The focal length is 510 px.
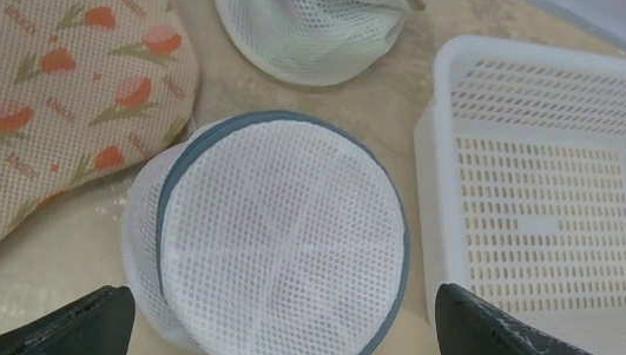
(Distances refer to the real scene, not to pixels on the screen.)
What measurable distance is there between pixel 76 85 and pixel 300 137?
0.172 m

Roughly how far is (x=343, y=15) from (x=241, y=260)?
21.8cm

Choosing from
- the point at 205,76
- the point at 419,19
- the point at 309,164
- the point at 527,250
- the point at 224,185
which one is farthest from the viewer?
the point at 419,19

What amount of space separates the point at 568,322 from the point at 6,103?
0.509 metres

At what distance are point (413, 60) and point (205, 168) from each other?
305mm

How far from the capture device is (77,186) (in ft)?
1.164

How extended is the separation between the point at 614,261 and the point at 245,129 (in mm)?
446

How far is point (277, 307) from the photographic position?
29.6 cm

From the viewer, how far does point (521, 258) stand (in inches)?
19.37

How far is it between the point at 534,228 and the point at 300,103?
26.5 cm

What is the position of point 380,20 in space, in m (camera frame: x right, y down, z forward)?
(0.053, -0.123, 0.409)

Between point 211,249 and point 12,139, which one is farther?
point 12,139

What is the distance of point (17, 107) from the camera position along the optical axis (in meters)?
0.333

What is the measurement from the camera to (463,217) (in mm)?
481

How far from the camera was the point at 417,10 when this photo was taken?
0.417m

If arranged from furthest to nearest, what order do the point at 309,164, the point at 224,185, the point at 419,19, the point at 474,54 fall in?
the point at 419,19, the point at 474,54, the point at 309,164, the point at 224,185

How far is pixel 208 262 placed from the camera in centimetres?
27.6

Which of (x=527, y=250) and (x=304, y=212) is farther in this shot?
(x=527, y=250)

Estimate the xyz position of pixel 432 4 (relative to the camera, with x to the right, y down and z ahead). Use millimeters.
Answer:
(124, -180, 542)

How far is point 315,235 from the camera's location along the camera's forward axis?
314mm

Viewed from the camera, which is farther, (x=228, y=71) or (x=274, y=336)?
(x=228, y=71)

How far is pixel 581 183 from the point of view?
54.3 centimetres

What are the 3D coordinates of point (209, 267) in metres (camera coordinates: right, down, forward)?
(-0.057, 0.049, 0.276)
